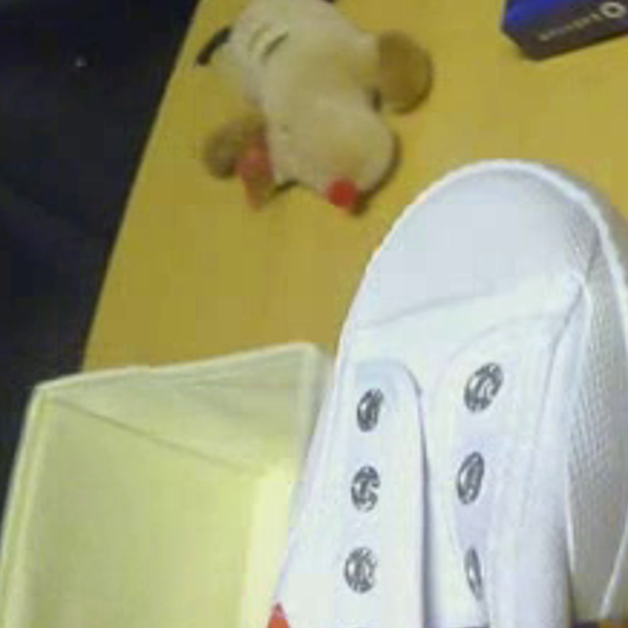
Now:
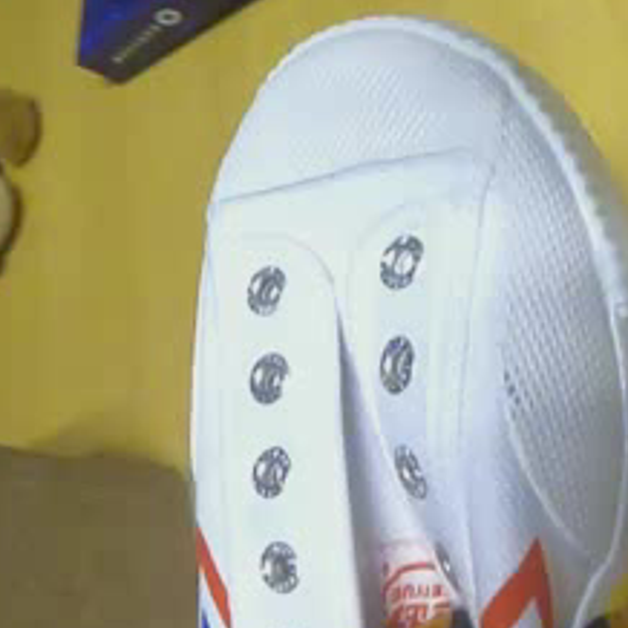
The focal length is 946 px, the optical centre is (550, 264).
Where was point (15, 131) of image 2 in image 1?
[407, 78]
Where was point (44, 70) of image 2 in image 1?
[445, 25]
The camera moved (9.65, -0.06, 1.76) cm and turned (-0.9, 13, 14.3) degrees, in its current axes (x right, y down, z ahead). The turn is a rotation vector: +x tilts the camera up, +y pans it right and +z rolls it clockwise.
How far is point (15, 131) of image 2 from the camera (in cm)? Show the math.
In image 1: (407, 78)
Lens distortion: too large to triangulate
Depth ≈ 55.0 cm
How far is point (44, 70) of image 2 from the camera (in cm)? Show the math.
In image 1: (445, 25)
Lens distortion: too large to triangulate
Depth ≈ 58.8 cm
